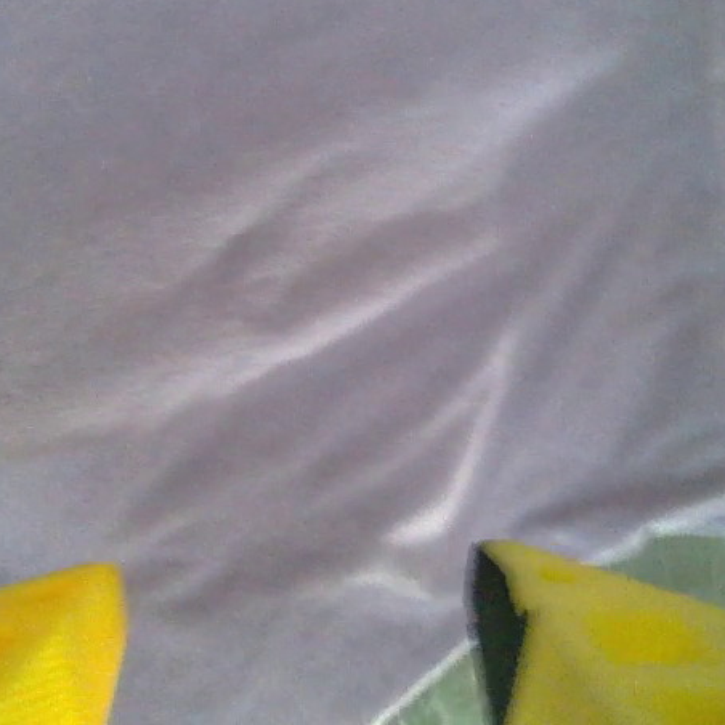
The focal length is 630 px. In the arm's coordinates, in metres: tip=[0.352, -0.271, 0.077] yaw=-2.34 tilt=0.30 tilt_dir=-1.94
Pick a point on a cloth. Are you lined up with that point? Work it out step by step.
Cloth: at (263, 283)
Spot straight below the gripper: (224, 411)
Gap right in the picture ~ 0.010 m
Gap up in the picture ~ 0.030 m
Picture right, in the arm's axes = (cos(yaw), sin(yaw)) = (cos(-2.34), sin(-2.34)) = (-0.696, -0.718)
Picture up, in the arm's axes = (-sin(yaw), cos(yaw)) = (0.718, -0.696)
Move = gap right * picture right + gap up * picture up = 0.010 * (-0.696, -0.718) + 0.030 * (0.718, -0.696) = (0.015, -0.028) m
Target = tip + move = (0.352, -0.271) + (0.015, -0.028) = (0.367, -0.299) m
Length of the move = sqrt(0.015**2 + (-0.028)**2) = 0.032 m
Lined up (within 0.02 m)? 0.032 >= 0.02, so no
